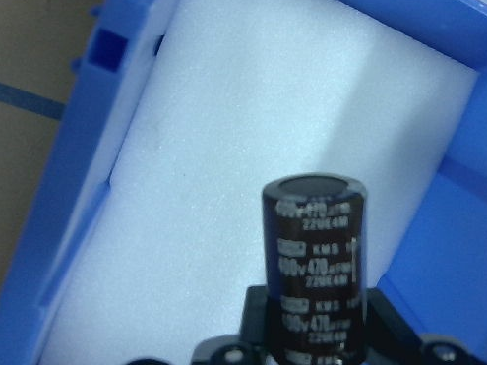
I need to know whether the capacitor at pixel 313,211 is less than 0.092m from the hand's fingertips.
yes
